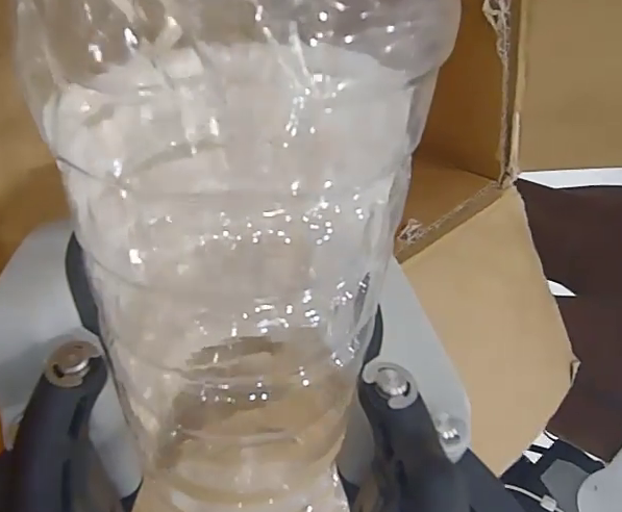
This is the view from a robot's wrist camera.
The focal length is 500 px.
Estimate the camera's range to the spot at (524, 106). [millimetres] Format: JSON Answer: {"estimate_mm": 257}
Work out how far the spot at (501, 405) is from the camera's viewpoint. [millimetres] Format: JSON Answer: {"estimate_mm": 261}
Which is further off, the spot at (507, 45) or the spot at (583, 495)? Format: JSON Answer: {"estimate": "spot at (583, 495)"}
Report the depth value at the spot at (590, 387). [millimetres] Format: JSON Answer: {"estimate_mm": 682}
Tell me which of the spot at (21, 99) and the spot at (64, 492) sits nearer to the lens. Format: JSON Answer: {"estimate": "spot at (64, 492)"}
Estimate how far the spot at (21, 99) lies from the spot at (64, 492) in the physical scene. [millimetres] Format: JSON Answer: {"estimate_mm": 244}
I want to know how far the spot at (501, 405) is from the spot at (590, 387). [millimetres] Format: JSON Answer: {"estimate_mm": 505}
